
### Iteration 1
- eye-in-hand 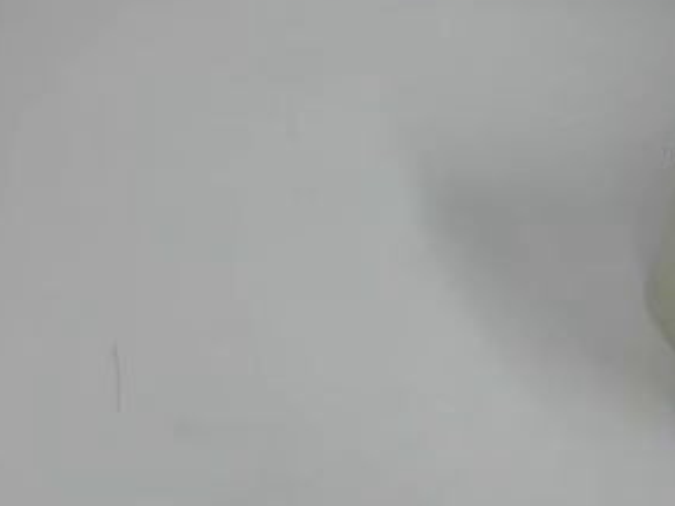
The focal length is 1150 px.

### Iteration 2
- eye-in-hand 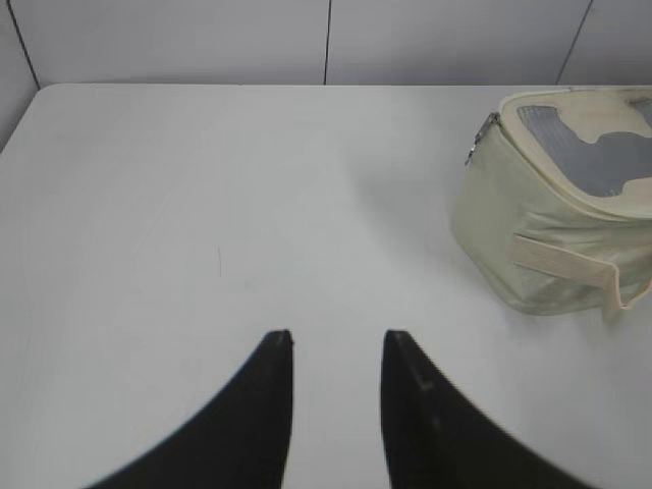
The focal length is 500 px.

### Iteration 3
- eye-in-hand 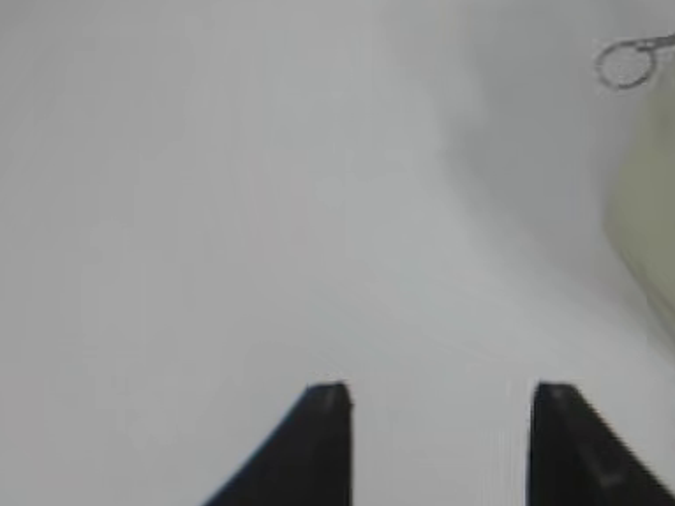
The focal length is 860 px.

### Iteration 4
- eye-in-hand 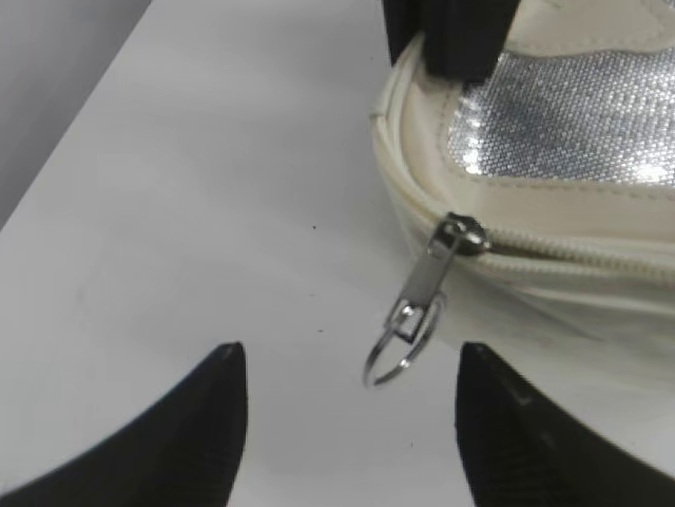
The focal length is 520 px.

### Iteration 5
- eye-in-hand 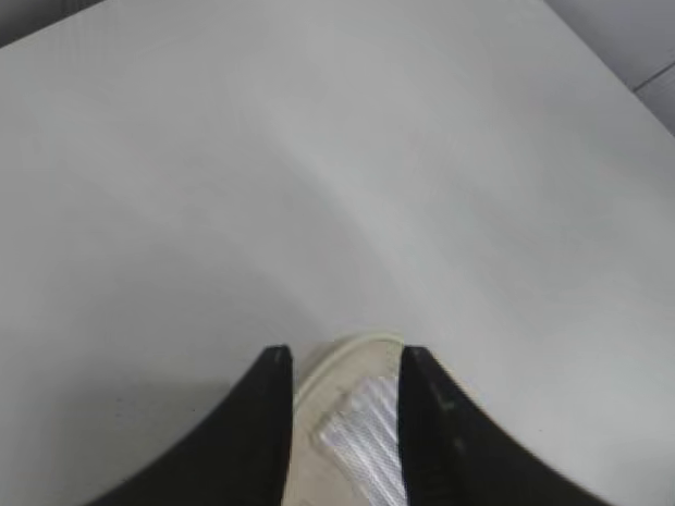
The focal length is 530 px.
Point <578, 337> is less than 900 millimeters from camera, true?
yes
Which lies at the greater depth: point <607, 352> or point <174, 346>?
The farther one is point <607, 352>.
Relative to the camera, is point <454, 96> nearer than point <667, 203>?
yes
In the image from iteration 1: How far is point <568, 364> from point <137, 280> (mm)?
My estimate is 186 millimeters.
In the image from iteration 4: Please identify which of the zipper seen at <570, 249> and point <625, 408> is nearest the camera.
The zipper seen at <570, 249> is closer to the camera.
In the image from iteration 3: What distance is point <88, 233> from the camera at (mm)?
It's roughly 464 millimeters from the lens.
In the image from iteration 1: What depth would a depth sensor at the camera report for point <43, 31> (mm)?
631 millimeters, roughly.
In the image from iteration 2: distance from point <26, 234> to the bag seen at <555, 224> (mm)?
I'd say 449 millimeters.
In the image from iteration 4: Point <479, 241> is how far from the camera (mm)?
Depth: 106 millimeters.
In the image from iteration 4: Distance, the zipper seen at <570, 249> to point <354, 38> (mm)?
Roughly 251 millimeters in a straight line.
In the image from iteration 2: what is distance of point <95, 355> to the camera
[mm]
379 millimeters, roughly.
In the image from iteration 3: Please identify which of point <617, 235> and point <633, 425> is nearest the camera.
Point <633, 425> is nearer the lens.
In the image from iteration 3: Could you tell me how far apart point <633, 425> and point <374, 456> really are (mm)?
Straight line: 124 millimeters.
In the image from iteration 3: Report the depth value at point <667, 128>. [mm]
The depth is 404 millimeters.
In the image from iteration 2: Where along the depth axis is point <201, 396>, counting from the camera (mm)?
Depth: 362 millimeters.
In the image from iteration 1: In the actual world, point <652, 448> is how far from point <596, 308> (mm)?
About 77 millimeters, straight-line.
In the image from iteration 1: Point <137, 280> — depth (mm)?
The depth is 495 millimeters.
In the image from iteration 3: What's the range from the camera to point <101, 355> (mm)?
418 millimeters from the camera.
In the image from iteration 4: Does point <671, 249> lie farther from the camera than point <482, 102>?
no
